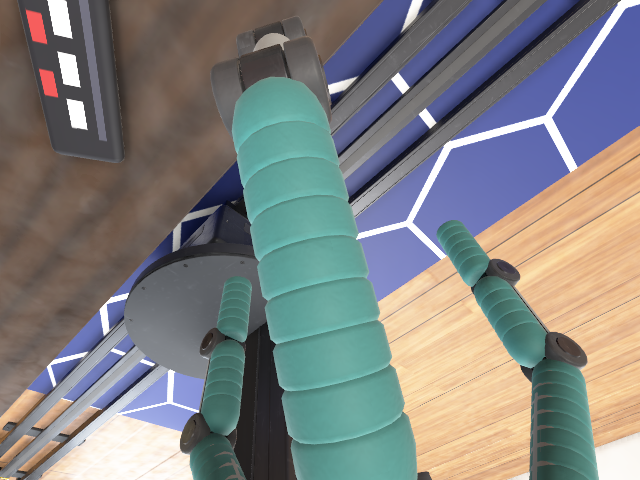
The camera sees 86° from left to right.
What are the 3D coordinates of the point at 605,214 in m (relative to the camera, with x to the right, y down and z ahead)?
(0.831, -0.074, 1.003)

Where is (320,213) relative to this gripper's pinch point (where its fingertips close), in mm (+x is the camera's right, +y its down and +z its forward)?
(-3, 13, -129)

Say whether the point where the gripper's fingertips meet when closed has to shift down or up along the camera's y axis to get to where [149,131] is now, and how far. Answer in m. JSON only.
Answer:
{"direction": "up", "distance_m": 0.076}

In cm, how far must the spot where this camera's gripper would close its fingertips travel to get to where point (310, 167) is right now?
12.8

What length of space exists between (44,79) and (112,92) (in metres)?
0.04

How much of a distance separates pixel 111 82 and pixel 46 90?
0.05 metres

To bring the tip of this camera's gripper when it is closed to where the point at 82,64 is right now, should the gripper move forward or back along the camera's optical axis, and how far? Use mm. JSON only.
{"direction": "forward", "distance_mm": 71}

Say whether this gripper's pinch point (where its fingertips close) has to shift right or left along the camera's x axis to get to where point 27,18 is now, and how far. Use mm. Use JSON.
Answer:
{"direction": "left", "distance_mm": 196}

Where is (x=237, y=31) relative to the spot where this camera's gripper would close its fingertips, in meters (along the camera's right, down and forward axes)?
(-0.064, -0.138, 0.080)

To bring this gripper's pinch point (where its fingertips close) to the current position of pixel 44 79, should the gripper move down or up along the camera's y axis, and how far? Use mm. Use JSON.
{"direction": "up", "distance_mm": 100}

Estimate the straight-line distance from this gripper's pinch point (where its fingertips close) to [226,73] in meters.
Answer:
0.12

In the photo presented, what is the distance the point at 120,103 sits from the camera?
27.8cm

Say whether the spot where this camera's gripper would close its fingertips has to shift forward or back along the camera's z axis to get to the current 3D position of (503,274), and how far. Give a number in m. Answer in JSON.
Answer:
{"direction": "back", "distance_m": 0.022}

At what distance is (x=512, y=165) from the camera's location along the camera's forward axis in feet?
2.80

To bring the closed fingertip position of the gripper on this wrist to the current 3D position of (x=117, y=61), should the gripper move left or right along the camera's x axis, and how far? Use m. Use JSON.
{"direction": "left", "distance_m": 0.156}

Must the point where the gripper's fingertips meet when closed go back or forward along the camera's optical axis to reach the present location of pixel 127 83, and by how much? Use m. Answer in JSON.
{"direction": "forward", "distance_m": 0.094}

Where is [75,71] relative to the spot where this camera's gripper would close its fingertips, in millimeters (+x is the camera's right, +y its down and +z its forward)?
(-180, -105, 74)

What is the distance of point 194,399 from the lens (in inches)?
54.20

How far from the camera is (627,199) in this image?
0.98 m

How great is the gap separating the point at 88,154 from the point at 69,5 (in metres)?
0.11
